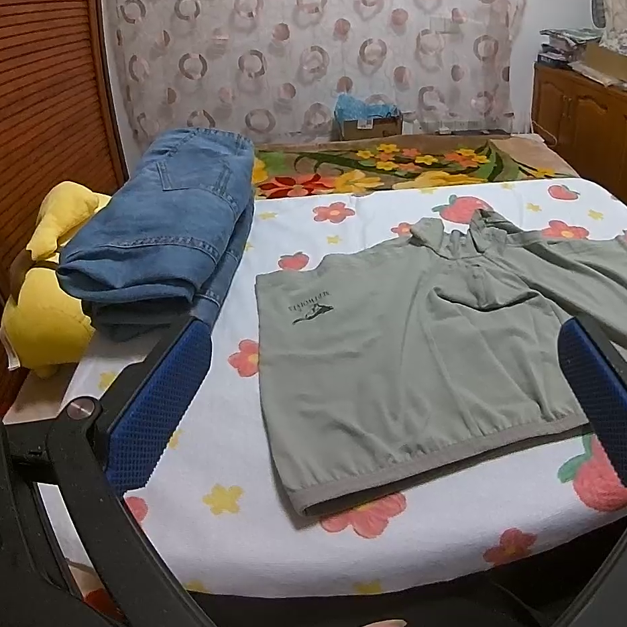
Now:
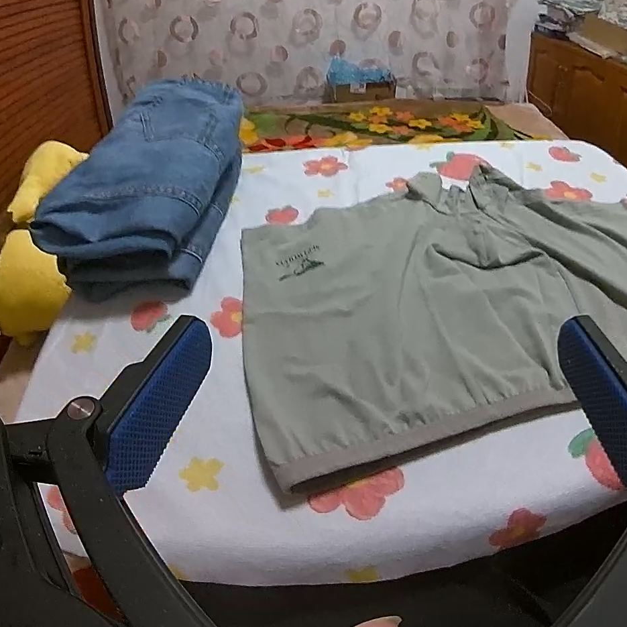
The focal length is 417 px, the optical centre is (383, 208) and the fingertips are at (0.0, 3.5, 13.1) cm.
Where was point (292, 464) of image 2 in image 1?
[306, 489]
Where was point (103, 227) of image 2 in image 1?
[126, 274]
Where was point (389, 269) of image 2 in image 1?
[394, 313]
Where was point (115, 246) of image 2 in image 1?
[138, 292]
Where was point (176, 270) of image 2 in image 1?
[196, 314]
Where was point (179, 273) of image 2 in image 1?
[199, 317]
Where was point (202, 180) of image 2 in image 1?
[218, 232]
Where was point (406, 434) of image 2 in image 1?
[408, 462]
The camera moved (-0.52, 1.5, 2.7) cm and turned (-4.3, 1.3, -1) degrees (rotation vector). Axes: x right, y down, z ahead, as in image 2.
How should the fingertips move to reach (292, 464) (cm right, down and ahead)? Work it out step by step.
Same point in image 1: (306, 489)
Lens distortion: too large to triangulate
Depth by eye ≈ 18.0 cm
Right of the camera ≈ -4.6 cm
Down from the camera ≈ 13.0 cm
Offset = (right, down, depth) − fingertips = (-4.6, 13.0, 18.0) − (0.0, 3.5, 13.1) = (-4.6, 9.5, 4.9) cm
Between the fingers? no
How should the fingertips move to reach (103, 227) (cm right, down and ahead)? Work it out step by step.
Same point in image 1: (126, 274)
Lens distortion: too large to triangulate
Depth by eye ≈ 27.7 cm
Right of the camera ≈ -22.3 cm
Down from the camera ≈ 1.5 cm
Offset = (right, down, depth) − fingertips = (-22.3, 1.5, 27.7) − (0.0, 3.5, 13.1) = (-22.3, -2.0, 14.6) cm
Between the fingers? no
